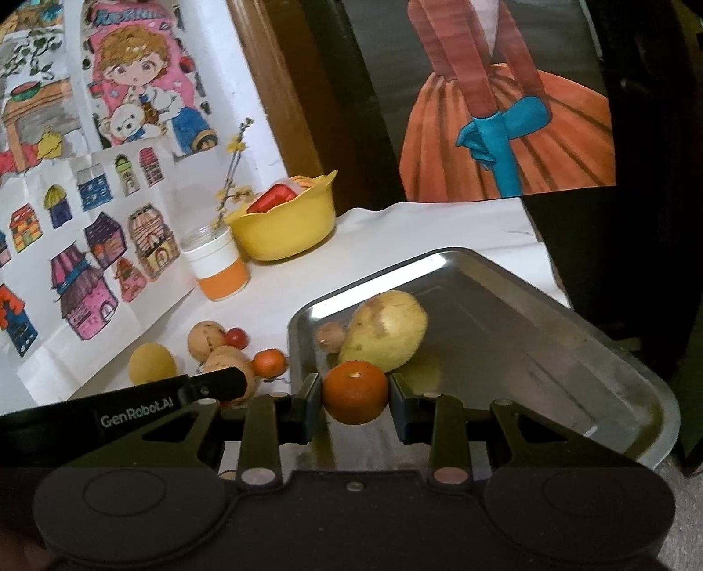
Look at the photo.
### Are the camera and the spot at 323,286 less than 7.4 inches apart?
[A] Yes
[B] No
[B] No

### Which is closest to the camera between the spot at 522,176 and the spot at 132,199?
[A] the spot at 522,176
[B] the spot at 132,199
[B] the spot at 132,199

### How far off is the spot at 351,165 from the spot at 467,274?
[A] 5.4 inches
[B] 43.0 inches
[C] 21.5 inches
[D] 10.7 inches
[C] 21.5 inches

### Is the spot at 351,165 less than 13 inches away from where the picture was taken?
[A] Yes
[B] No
[B] No

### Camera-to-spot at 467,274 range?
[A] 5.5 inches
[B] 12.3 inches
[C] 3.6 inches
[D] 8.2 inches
[B] 12.3 inches

